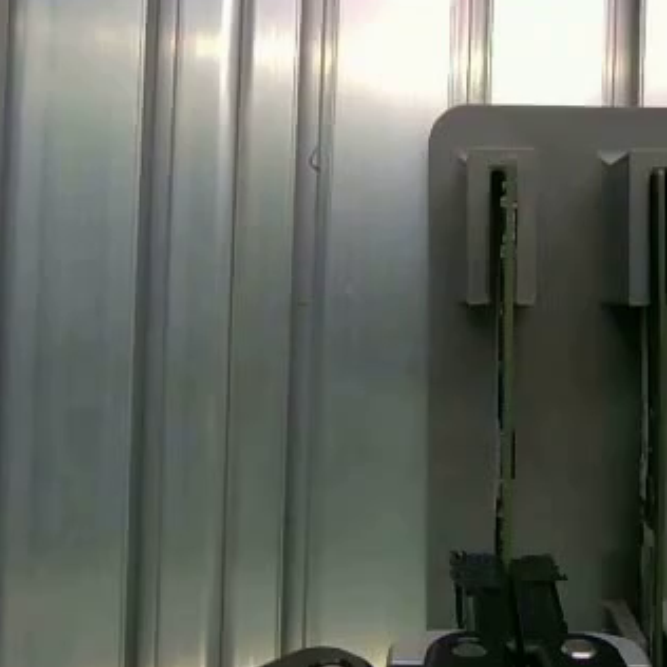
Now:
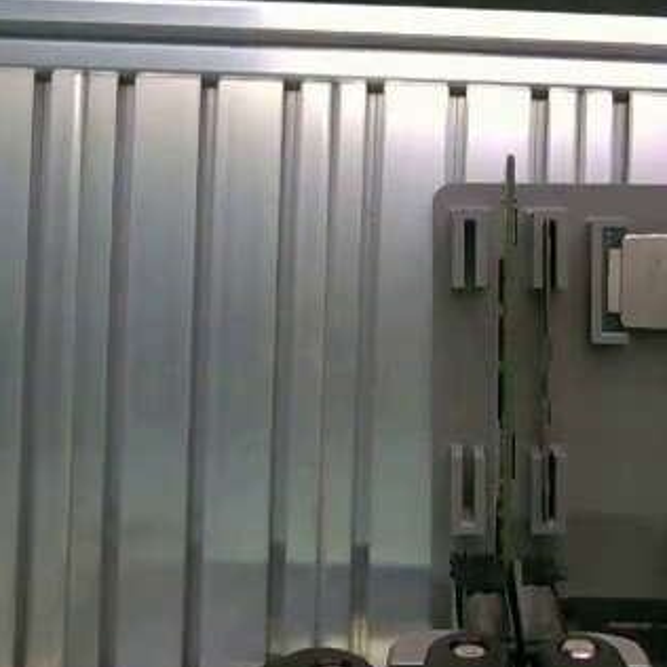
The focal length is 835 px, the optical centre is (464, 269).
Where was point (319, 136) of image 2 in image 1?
[216, 18]
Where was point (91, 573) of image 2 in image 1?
out of view
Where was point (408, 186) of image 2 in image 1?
[384, 110]
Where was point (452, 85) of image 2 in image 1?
out of view
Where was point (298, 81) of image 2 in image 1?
out of view
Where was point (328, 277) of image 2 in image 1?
[232, 281]
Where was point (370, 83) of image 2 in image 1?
out of view
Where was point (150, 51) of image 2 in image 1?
out of view
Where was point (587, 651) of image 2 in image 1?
on the gripper
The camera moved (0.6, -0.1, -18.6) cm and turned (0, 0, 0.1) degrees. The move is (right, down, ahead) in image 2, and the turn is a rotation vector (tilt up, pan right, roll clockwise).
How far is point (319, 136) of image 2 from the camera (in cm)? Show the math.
In image 1: (216, 18)
Lens distortion: small
With the camera's turn undone = (216, 18) rotated by (0, 0, -0.1) degrees = (216, 18)
Parallax in y = 18 − 136 = -118 px
Pixels from centre = 18 − 269 = -251 px
Depth = (focal length × move down − pixels from centre × move ahead) ÷ parallax = (835 × (-0.1) − (-251) × (-18.6)) ÷ (-118) = (-83.5 − 4668.6) ÷ (-118) = -4752.1 ÷ (-118) = 40.3 cm
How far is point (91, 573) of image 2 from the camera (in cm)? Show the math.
In image 1: out of view, so can't triangulate
Estimated depth ≈ 39.2 cm
